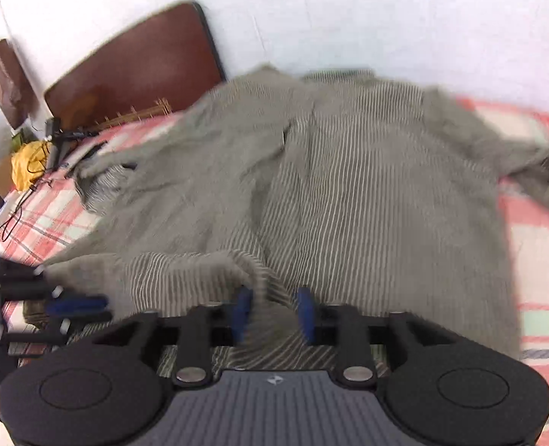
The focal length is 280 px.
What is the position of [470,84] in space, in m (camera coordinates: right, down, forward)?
(0.315, -0.224, 0.338)

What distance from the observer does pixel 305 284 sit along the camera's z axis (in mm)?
199

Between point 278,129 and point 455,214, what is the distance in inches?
9.56

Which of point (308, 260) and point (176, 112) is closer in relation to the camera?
point (308, 260)

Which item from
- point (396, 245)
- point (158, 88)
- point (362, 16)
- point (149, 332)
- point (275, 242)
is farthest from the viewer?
point (158, 88)

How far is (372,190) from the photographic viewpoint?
240 mm

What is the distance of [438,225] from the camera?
0.200 m

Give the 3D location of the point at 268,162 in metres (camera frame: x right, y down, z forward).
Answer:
(-0.006, -0.067, 0.312)

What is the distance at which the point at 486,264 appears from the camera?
167 mm

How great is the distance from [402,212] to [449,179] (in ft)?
0.214

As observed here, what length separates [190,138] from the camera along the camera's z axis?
0.417 meters

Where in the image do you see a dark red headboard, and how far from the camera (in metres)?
(135,77), 0.571 metres

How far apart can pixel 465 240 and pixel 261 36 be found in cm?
45.3

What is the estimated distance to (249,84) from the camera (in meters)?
0.425

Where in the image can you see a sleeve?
[541, 175]

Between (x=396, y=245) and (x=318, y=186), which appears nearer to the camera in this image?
(x=396, y=245)

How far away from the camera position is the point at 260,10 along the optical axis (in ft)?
1.277

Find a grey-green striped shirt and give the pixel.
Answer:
[363, 190]

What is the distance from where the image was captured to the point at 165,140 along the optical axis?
0.426 metres

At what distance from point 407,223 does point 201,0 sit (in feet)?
1.689

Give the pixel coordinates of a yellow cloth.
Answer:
(27, 164)

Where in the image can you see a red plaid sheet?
[541, 281]
